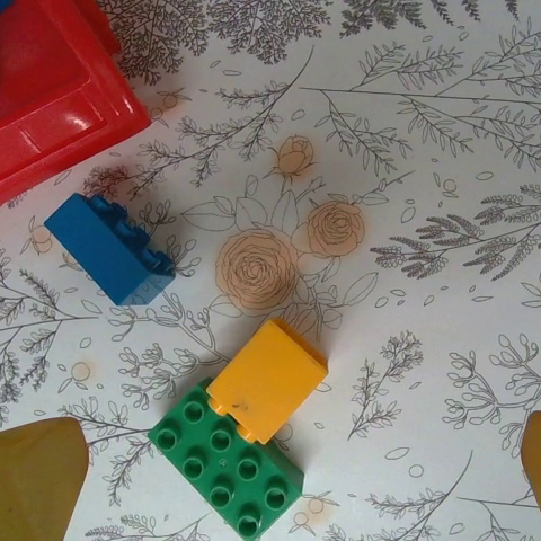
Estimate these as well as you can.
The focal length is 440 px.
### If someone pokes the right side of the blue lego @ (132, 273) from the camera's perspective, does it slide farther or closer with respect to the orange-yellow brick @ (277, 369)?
Farther

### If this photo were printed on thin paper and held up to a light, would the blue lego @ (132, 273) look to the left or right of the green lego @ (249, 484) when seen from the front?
Left

